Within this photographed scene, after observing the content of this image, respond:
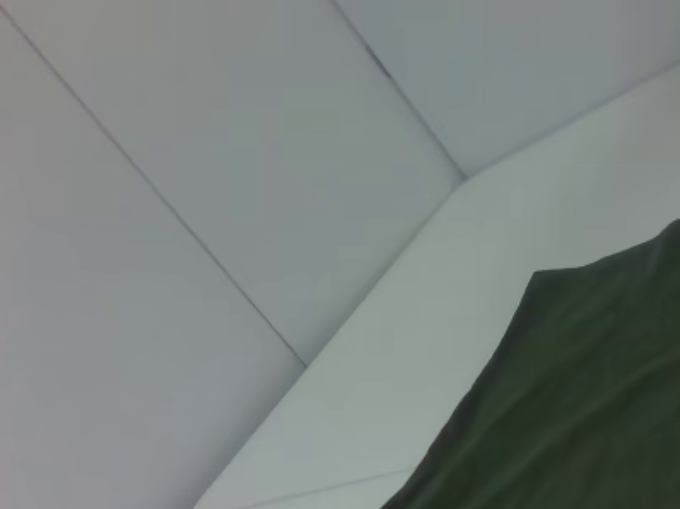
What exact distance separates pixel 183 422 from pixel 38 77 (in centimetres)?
35.0

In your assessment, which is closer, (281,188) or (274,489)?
(274,489)

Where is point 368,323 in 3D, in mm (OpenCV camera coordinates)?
(29, 72, 1074)

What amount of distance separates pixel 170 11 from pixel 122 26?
0.195 ft

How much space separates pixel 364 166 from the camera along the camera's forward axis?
119.0 centimetres

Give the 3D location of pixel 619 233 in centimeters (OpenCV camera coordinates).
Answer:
(21.1, -1.6, 78.5)

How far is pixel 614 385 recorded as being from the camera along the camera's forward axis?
0.574 metres

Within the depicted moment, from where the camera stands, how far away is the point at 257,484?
892 millimetres

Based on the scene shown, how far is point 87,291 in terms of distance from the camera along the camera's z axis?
96.4 cm

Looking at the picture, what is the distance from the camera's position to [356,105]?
1.198m

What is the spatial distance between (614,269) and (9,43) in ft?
1.940

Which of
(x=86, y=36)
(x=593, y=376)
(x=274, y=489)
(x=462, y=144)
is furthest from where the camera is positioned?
(x=462, y=144)

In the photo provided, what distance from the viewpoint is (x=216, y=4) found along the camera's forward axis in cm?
111.2

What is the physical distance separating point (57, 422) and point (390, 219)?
45.7cm

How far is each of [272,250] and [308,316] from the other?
0.081 meters

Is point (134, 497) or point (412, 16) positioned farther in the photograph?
point (412, 16)

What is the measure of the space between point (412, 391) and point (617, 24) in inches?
18.21

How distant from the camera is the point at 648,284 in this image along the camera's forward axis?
2.134 feet

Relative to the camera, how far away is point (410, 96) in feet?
4.041

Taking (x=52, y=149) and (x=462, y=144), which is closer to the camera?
(x=52, y=149)

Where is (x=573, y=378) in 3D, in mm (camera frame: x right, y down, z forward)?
(139, 74, 615)

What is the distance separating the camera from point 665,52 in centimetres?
103.4

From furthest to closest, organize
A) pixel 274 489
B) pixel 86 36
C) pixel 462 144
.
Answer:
1. pixel 462 144
2. pixel 86 36
3. pixel 274 489
